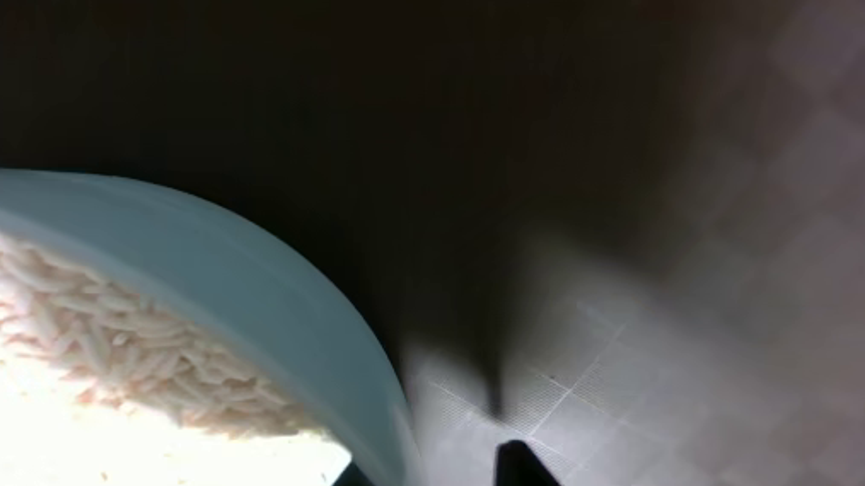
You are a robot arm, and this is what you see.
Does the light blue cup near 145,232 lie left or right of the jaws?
left
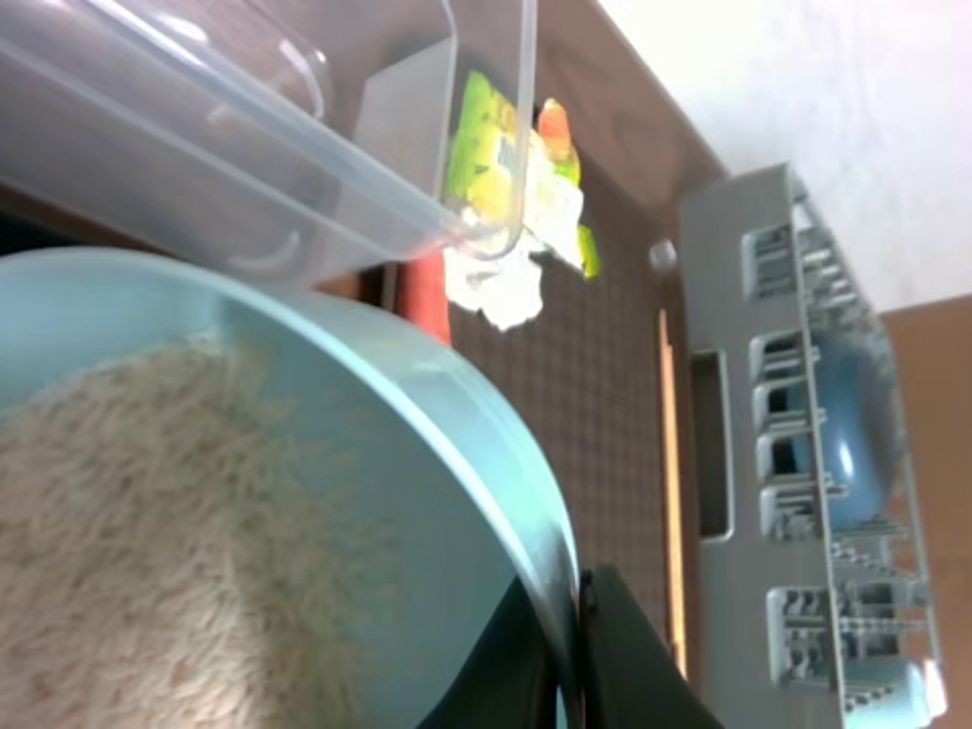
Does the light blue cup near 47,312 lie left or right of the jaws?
left
